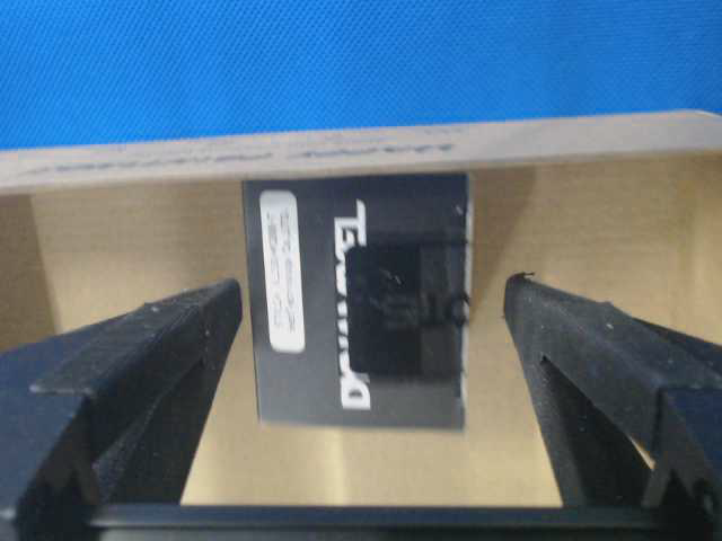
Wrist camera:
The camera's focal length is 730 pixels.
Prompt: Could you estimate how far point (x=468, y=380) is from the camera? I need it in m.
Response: Approximately 0.217 m

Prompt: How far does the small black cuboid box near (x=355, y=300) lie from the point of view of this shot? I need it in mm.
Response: Approximately 154 mm

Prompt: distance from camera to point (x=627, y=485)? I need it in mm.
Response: Approximately 117 mm

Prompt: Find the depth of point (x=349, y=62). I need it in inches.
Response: Approximately 7.6 in

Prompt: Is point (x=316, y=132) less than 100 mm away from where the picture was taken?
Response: No

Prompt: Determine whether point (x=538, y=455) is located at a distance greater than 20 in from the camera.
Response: No

